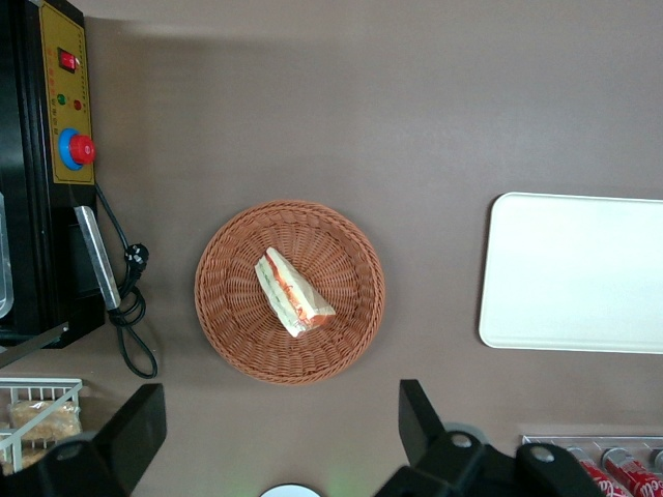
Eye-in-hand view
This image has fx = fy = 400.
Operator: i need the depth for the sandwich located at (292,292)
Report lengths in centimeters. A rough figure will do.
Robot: It's roughly 58 cm from the lens.
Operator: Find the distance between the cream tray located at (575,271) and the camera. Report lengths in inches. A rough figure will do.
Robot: Around 27 in.
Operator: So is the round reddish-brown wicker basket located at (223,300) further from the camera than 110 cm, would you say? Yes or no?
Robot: No
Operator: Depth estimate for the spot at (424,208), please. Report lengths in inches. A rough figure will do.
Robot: Close to 26 in.
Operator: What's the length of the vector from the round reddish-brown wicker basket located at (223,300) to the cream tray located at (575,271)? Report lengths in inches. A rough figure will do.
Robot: About 23 in.
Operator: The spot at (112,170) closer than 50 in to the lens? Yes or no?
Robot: Yes
